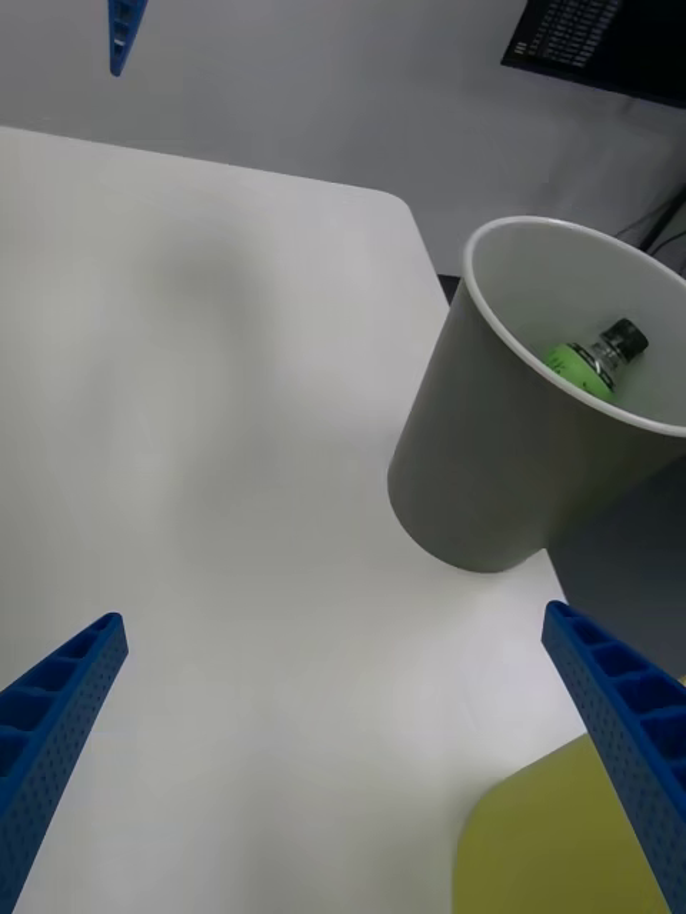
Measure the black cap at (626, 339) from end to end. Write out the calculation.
True span ≈ 2.8 cm
Edges: (613, 326), (639, 352)
Span in the image = √((639 - 613)² + (352 - 326)²) = 37 px
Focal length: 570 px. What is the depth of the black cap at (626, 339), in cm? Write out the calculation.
Depth = focal length × true span / span in the image = 570 × 2.8 / 37 = 43.1 cm
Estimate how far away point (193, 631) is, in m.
0.402
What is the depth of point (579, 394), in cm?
29.9
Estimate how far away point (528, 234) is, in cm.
41.7
